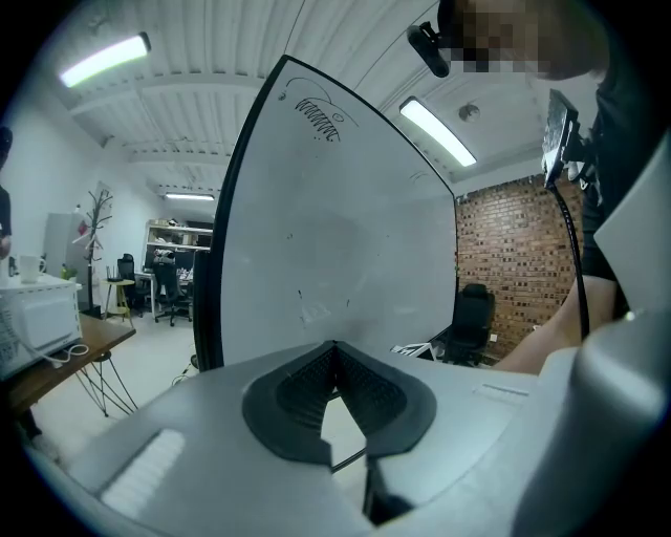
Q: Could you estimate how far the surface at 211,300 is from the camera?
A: 0.20 metres
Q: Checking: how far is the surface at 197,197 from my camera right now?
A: 2.83 metres
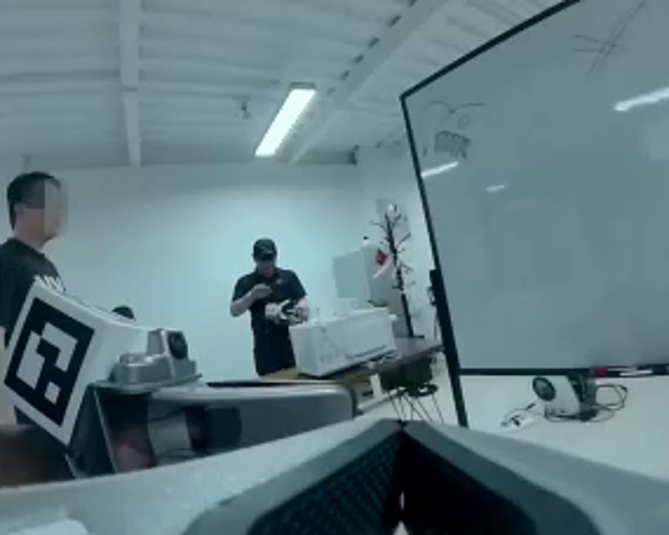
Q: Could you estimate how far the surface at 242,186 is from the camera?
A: 3.88 metres
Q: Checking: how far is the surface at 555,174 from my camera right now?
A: 0.71 metres
